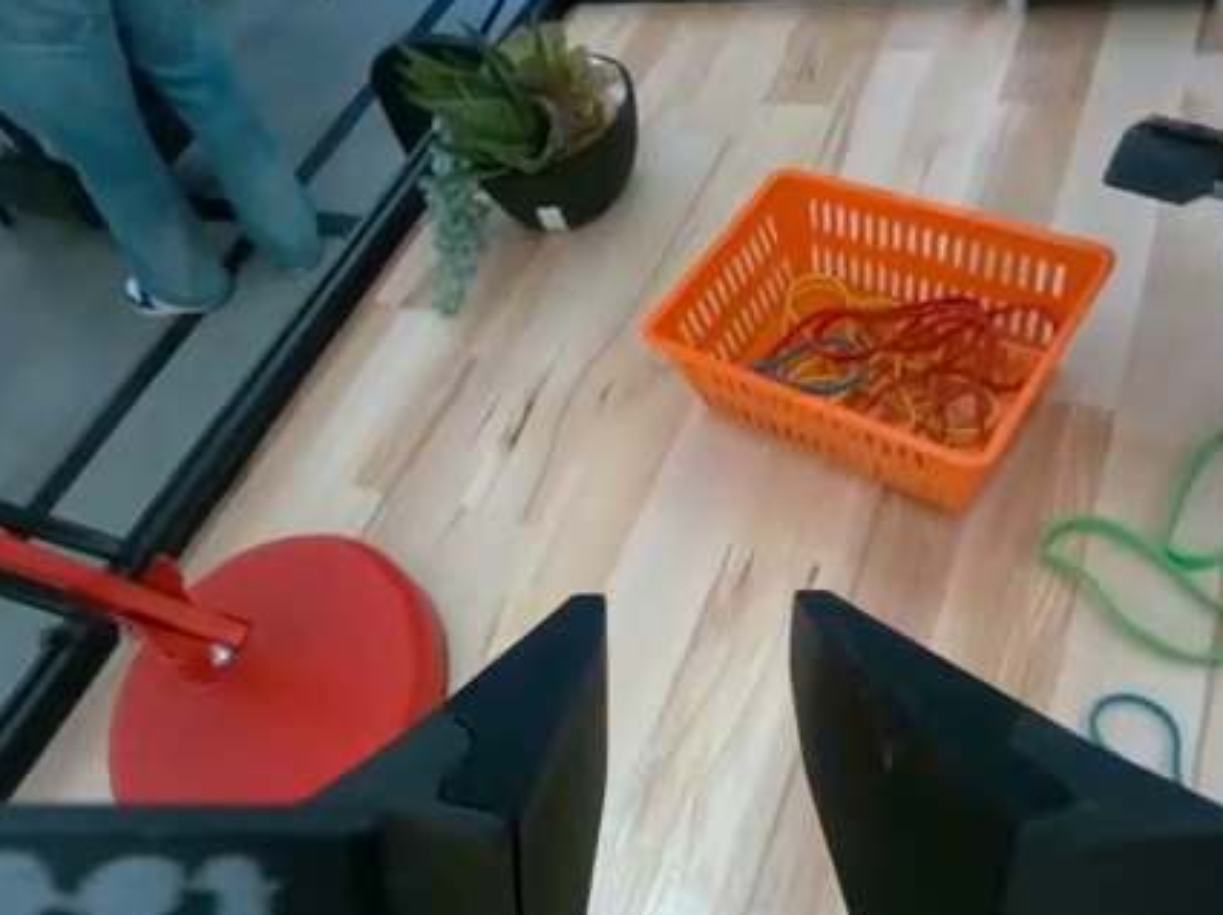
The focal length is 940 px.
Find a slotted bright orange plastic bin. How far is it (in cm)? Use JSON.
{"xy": [907, 248], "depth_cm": 40.8}
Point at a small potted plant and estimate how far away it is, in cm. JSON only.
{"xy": [530, 102], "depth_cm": 45.9}
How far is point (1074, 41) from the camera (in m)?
0.508
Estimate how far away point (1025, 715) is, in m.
0.075
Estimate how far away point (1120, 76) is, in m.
0.482
